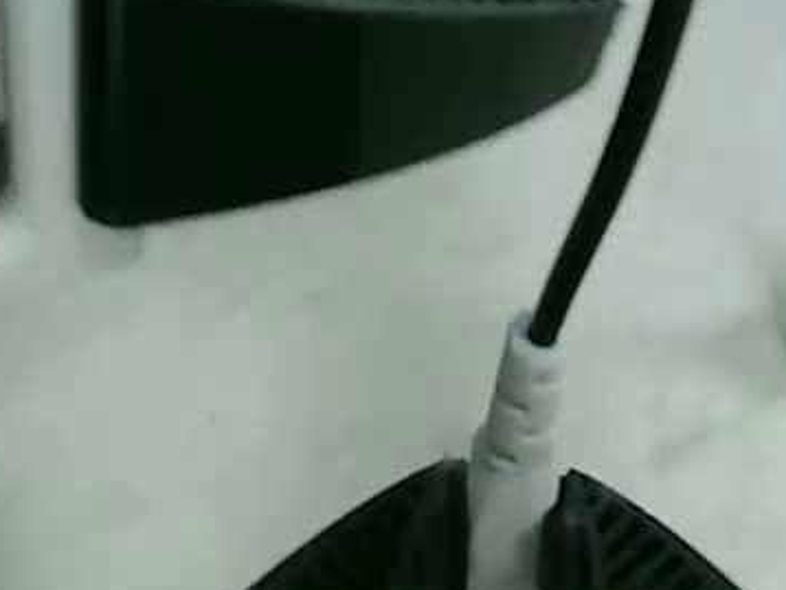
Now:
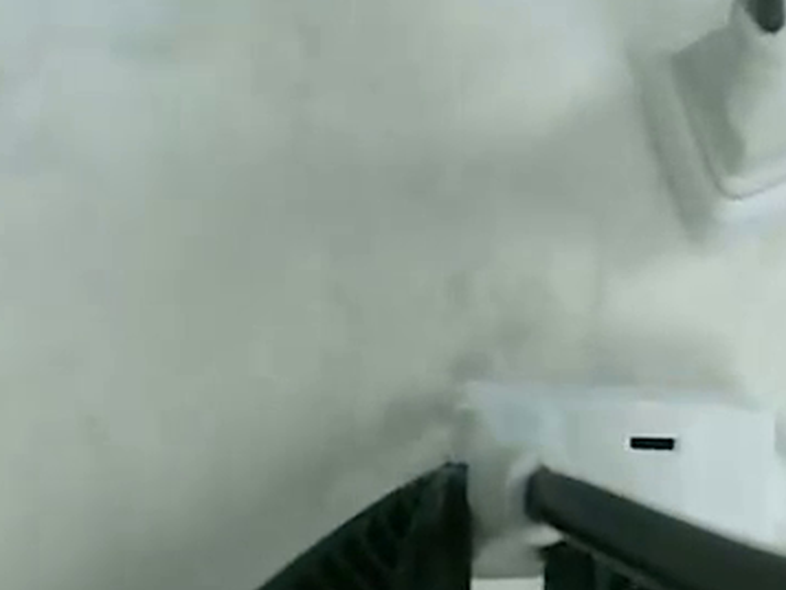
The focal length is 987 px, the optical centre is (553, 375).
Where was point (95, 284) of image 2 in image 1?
[427, 386]
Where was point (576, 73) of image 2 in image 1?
[735, 300]
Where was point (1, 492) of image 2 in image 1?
[346, 500]
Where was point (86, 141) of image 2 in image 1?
[436, 308]
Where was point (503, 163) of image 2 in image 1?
[687, 344]
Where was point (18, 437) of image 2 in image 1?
[364, 469]
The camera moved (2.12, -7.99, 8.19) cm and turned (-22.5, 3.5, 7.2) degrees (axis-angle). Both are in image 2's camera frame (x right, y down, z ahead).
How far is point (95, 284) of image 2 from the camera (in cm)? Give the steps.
Match in image 1: (427, 386)
Lens distortion: small
With the camera's turn undone = (427, 386) rotated by (22.5, -3.5, -7.2) degrees = (329, 0)
Shift in y = 0 - 284 = -284 px
Pixels from centre = 0 - 375 = -375 px
Depth = (focal length * move down - pixels from centre * move ahead) / shift = (987 * (-7.99) - (-375) * 8.19) / (-284) = (-7886.13 - (-3071.25)) / (-284) = -4814.88 / (-284) = 17.0 cm
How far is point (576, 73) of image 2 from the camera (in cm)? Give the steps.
Match in image 1: (735, 300)
Lens distortion: small
With the camera's turn undone = (735, 300) rotated by (22.5, -3.5, -7.2) degrees = (652, -143)
Shift in y = -143 - 73 = -216 px
Pixels from centre = -143 - 375 = -518 px
Depth = (focal length * move down - pixels from centre * move ahead) / shift = (987 * (-7.99) - (-518) * 8.19) / (-216) = (-7886.13 - (-4242.42)) / (-216) = -3643.71 / (-216) = 16.9 cm
